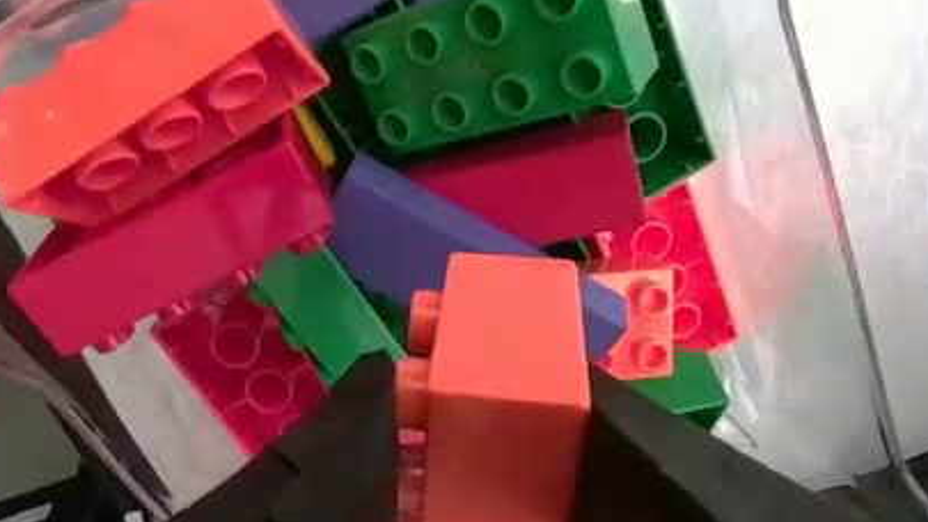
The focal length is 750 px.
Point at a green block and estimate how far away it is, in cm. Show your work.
Position in the image: (505, 56)
Opposite edges: (372, 114), (640, 6)
Size in pixels = √((640 − 372)² + (114 − 6)²) = 289 px
Actual size ≈ 6.2 cm
Distance = focal length × actual size / size in pixels = 750 × 6.2 / 289 = 16.1 cm
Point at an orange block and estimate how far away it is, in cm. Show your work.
Position in the image: (159, 90)
Opposite edges: (97, 35), (184, 170)
Size in pixels = √((184 − 97)² + (170 − 35)²) = 161 px
Actual size ≈ 2.9 cm
Distance = focal length × actual size / size in pixels = 750 × 2.9 / 161 = 13.5 cm
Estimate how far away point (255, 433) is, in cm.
20.8
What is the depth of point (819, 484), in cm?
31.8
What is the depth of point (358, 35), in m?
0.167
